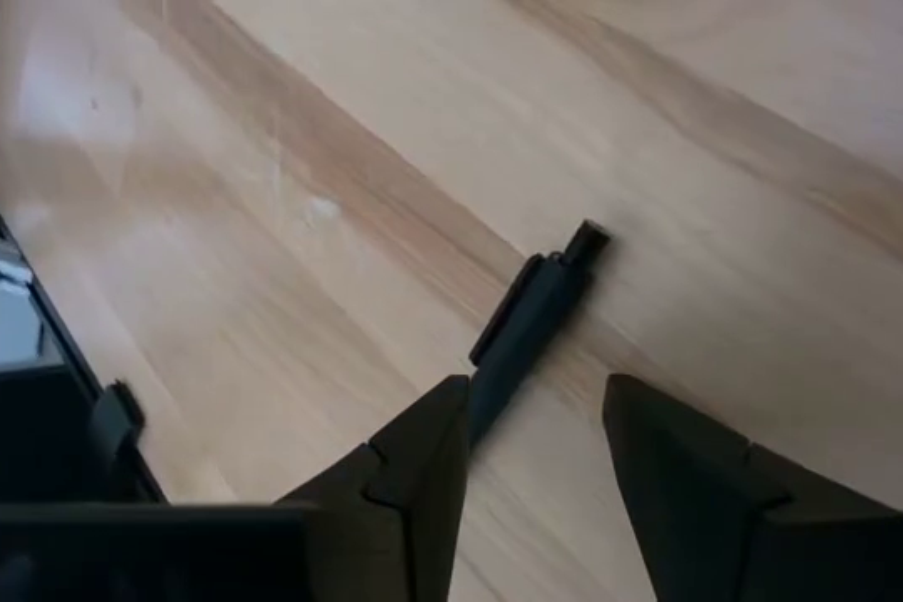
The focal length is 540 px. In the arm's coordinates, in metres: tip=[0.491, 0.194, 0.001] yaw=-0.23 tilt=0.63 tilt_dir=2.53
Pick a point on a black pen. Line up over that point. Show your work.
Black pen: pixel (525, 318)
Where the gripper would land: (538, 396)
Gap right in the image ≈ -0.003 m
Gap up in the image ≈ 0.016 m
Image right, in the arm's axes = (cos(yaw), sin(yaw)) = (cos(-0.23), sin(-0.23)) = (0.974, -0.228)
Image up, in the arm's axes = (-sin(yaw), cos(yaw)) = (0.228, 0.974)
Move = gap right × image right + gap up × image up = -0.003 × (0.974, -0.228) + 0.016 × (0.228, 0.974) = (0.001, 0.016) m
New position = tip + move = (0.491, 0.194) + (0.001, 0.016) = (0.492, 0.210) m
Distance to move = √(0.001² + 0.016²) = 0.016 m
Lined up before the move (within 0.02 m)? 0.016 < 0.02, so yes
